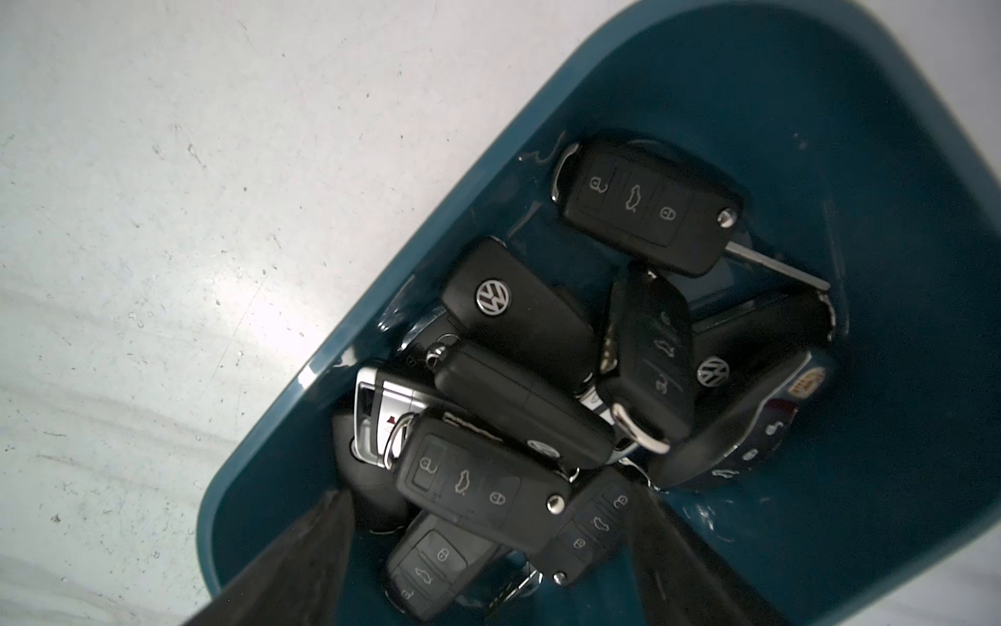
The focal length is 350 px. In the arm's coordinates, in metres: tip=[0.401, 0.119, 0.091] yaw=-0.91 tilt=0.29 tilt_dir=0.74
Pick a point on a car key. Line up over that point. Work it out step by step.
Car key: pixel (483, 483)
Going straight down, the gripper lands at: (490, 457)
Offset right in the picture ≈ -0.003 m
Offset up in the picture ≈ -0.009 m
Picture right, in the arm's axes = (cos(yaw), sin(yaw)) = (cos(-0.91), sin(-0.91)) = (0.614, -0.790)
Picture up, in the arm's axes = (-sin(yaw), cos(yaw)) = (0.790, 0.614)
Move = offset right * picture right + offset up * picture up = -0.003 * (0.614, -0.790) + (-0.009) * (0.790, 0.614) = (-0.009, -0.003) m
Target = tip + move = (0.401, 0.119) + (-0.009, -0.003) = (0.392, 0.116) m
Distance to move = sqrt((-0.009)^2 + (-0.003)^2) = 0.009 m
Lined up before moving (within 0.02 m)? 0.009 < 0.02, so yes
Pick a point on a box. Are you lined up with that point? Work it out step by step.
Box: pixel (866, 163)
Going straight down, the gripper lands at: (490, 457)
Offset right in the picture ≈ 0.099 m
Offset up in the picture ≈ 0.088 m
Picture right, in the arm's axes = (cos(yaw), sin(yaw)) = (cos(-0.91), sin(-0.91)) = (0.614, -0.790)
Picture up, in the arm's axes = (-sin(yaw), cos(yaw)) = (0.790, 0.614)
Move = offset right * picture right + offset up * picture up = 0.099 * (0.614, -0.790) + 0.088 * (0.790, 0.614) = (0.130, -0.024) m
Target = tip + move = (0.401, 0.119) + (0.130, -0.024) = (0.531, 0.095) m
Distance to move = sqrt(0.130^2 + (-0.024)^2) = 0.132 m
Lined up (within 0.02 m)? 0.132 >= 0.02, so no
